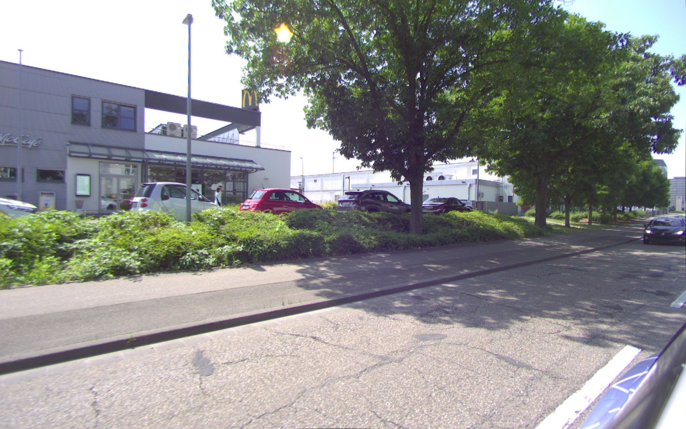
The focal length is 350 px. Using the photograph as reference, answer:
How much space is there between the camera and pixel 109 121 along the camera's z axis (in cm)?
2616

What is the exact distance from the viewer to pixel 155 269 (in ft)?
23.1

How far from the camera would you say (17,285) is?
18.4 ft

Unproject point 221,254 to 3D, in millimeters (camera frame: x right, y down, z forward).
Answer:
(-2602, 934, 7917)

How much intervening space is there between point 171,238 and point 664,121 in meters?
25.5

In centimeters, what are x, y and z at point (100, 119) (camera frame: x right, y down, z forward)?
(-1729, -638, 2579)

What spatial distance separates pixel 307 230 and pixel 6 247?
6.92m

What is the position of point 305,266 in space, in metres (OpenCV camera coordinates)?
(-0.74, 1.23, 8.05)

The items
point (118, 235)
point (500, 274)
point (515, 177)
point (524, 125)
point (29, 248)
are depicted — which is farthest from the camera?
point (515, 177)

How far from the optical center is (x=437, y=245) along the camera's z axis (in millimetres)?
12653

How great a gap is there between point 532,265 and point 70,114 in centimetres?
2945

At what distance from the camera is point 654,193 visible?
4075 cm

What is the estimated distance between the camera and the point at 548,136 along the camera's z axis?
19405mm

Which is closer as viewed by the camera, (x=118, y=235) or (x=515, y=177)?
(x=118, y=235)

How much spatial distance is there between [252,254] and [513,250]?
30.0ft

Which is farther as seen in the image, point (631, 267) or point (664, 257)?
point (664, 257)

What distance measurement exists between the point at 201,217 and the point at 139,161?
15.7 m

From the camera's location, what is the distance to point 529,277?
8419mm

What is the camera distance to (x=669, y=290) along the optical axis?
7044 mm

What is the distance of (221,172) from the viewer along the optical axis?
26179mm

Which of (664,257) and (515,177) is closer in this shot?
(664,257)

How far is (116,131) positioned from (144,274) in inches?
746

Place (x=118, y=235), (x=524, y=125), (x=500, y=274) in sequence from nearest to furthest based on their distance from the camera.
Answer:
(x=118, y=235) < (x=500, y=274) < (x=524, y=125)
